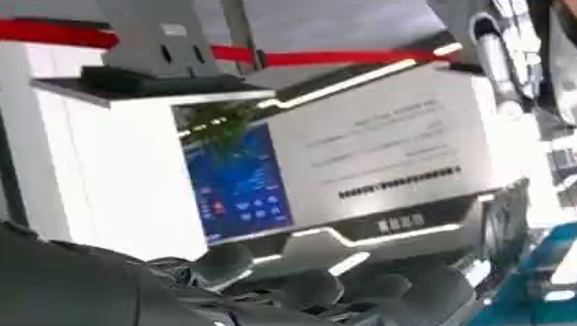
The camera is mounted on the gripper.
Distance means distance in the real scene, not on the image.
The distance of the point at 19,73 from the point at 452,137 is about 16.7 ft.
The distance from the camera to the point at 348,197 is 25.1 ft.
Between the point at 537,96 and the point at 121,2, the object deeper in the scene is the point at 537,96.
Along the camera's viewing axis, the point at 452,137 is 23.2 ft out.
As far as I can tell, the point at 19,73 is 11.2 ft from the camera.
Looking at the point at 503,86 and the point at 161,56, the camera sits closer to the point at 161,56.
